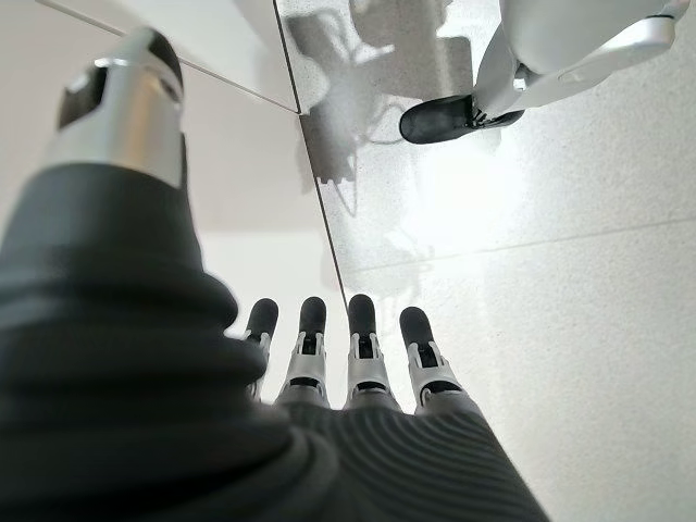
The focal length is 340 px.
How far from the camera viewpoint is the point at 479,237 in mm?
594

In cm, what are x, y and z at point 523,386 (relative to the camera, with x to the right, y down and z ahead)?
(36.6, 26.7, 64.2)

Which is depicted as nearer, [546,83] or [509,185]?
[546,83]

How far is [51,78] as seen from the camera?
15.6 centimetres

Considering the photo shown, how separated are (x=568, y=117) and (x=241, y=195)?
517 mm

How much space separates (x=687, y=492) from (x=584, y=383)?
0.294 meters

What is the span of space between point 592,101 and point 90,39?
625 millimetres

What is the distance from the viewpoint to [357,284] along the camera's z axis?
651mm

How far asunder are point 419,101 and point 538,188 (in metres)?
0.238

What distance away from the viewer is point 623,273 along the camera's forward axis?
568mm

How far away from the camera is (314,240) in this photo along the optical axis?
48.7 centimetres

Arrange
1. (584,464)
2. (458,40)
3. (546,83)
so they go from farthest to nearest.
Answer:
1. (584,464)
2. (458,40)
3. (546,83)

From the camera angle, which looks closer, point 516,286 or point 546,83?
point 546,83

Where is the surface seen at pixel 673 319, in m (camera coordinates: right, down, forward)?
(0.569, 0.127, 0.571)

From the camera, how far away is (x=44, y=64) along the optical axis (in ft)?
0.502

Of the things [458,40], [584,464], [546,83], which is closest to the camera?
[546,83]

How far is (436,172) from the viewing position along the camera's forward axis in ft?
1.903

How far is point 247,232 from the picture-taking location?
0.298m

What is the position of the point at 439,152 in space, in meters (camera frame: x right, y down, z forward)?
(0.193, -0.148, 0.572)

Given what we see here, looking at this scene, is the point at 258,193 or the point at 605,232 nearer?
the point at 258,193

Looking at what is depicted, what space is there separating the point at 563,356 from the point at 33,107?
762 mm

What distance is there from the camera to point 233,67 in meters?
0.336

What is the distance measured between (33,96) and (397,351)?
0.650 m
